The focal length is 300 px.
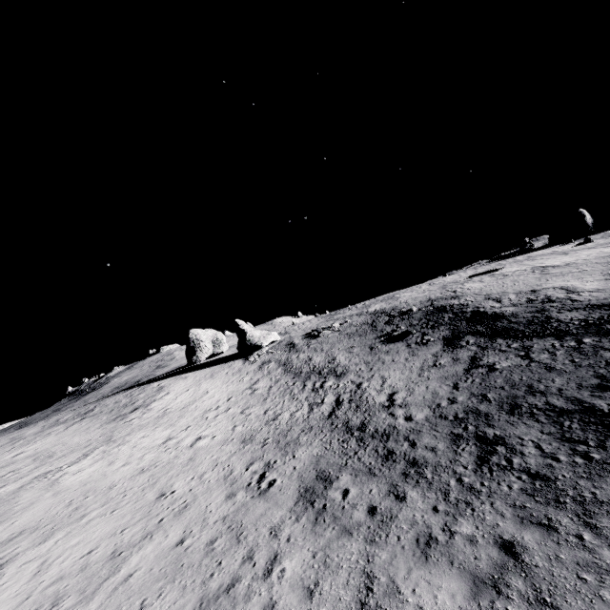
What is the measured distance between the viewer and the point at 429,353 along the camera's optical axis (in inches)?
1051

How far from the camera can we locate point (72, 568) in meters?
11.5

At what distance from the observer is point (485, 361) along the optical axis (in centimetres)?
2027

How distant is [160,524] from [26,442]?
93.8ft

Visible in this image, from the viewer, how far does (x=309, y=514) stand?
1111cm

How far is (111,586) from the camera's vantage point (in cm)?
1002

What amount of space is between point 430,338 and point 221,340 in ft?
129

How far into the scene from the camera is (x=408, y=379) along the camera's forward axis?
23.0 meters

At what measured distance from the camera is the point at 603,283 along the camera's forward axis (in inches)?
1019

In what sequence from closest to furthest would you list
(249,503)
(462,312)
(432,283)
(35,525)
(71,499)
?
(249,503) → (35,525) → (71,499) → (462,312) → (432,283)

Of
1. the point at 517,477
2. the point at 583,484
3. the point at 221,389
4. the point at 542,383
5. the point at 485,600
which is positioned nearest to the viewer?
the point at 485,600

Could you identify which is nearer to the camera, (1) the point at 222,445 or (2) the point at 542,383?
(2) the point at 542,383

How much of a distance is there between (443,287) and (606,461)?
149 ft

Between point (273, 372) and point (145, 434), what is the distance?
48.2 feet

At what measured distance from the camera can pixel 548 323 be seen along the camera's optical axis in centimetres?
2192

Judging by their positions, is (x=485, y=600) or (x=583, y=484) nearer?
(x=485, y=600)

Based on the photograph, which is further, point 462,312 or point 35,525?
point 462,312

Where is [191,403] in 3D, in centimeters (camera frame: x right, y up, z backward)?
(-1236, -1070, -3309)

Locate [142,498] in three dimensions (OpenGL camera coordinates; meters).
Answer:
(-8.77, -10.42, -16.47)

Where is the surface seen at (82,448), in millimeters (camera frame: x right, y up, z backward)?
(-19097, -12309, -26172)

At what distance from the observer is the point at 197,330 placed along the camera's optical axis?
56812mm

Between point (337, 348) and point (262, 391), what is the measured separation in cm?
1118

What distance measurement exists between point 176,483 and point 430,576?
1518cm
